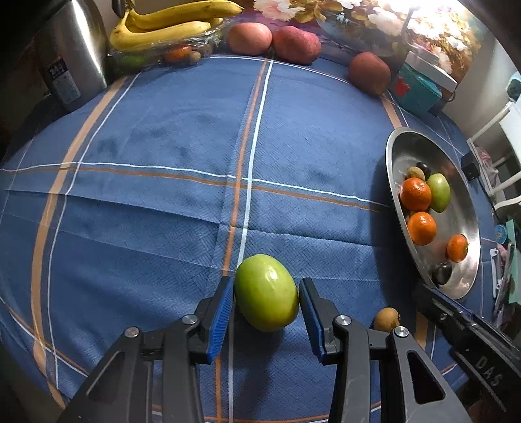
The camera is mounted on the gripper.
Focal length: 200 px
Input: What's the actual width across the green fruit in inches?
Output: 1.5 inches
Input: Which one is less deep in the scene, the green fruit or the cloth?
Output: the green fruit
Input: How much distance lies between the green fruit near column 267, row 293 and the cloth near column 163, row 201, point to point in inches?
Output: 4.3 inches
